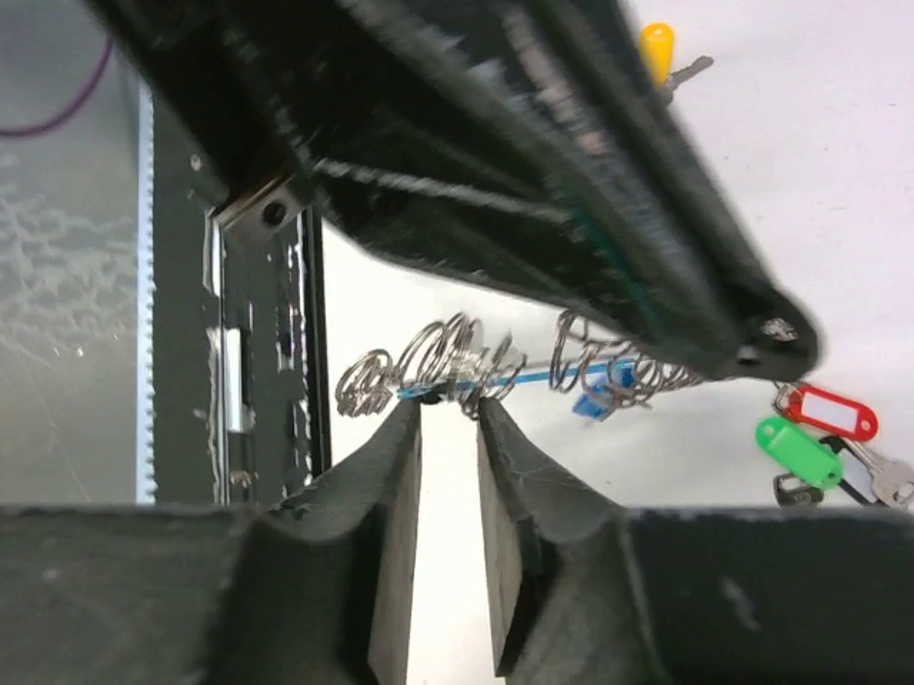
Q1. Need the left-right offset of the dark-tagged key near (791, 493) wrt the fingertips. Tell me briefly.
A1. Around 19.0 cm right.

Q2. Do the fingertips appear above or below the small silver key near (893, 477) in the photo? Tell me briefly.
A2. The fingertips appear above the small silver key near (893, 477) in the photo.

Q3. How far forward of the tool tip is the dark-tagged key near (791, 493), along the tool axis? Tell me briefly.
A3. 4.9 cm forward.

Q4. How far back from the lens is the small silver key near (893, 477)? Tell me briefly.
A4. I'd say 30.3 cm.

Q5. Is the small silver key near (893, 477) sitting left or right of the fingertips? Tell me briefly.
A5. right

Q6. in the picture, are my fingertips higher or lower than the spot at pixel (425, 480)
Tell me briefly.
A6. The fingertips are higher in the picture.

